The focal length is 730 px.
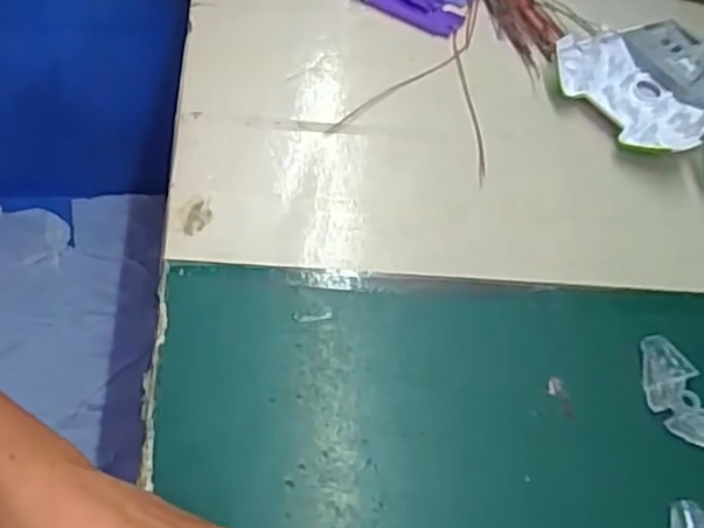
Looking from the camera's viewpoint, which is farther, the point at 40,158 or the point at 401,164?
the point at 40,158

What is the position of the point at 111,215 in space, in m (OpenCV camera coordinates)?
(-0.293, -0.059, 0.850)

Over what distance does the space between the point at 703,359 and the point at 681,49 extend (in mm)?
224

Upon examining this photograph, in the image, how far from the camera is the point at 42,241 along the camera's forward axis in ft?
2.709

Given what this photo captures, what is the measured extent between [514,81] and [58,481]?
0.387 m

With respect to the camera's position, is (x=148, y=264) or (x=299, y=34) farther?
(x=148, y=264)

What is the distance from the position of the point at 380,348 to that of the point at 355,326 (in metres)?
0.018

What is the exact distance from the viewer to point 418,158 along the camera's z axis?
476 mm

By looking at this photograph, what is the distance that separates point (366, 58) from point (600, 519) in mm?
307

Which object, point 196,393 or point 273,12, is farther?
point 273,12

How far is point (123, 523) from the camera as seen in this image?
286 millimetres

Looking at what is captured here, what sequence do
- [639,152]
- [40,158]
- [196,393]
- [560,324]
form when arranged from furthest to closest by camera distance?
[40,158] → [639,152] → [560,324] → [196,393]

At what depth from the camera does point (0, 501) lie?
27.7 cm

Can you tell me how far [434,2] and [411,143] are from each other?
0.126 meters

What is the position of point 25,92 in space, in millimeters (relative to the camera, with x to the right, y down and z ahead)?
(-339, -177, 701)

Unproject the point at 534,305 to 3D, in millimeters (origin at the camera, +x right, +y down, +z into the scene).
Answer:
(97, 21, 444)

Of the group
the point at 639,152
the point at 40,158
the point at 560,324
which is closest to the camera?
the point at 560,324

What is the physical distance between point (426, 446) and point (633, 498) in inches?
3.85

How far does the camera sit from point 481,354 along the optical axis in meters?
0.423

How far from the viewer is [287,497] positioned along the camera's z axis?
37.3cm

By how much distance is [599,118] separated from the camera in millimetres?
508

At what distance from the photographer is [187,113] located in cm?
46.3

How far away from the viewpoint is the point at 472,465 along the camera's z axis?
1.292ft
